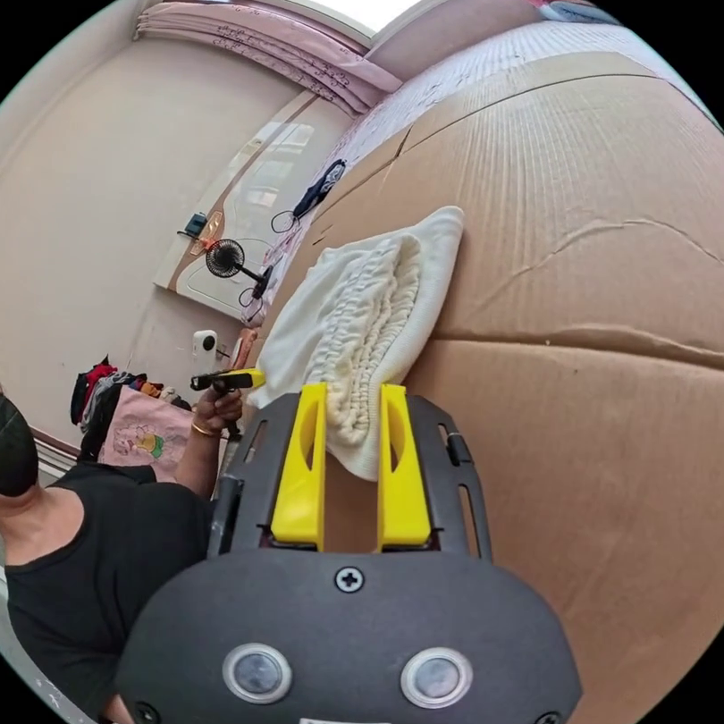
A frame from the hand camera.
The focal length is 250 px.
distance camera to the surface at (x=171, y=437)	132 cm
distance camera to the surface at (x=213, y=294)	179 cm
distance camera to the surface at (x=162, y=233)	158 cm
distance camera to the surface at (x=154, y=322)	168 cm
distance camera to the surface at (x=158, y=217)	154 cm
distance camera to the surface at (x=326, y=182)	143 cm
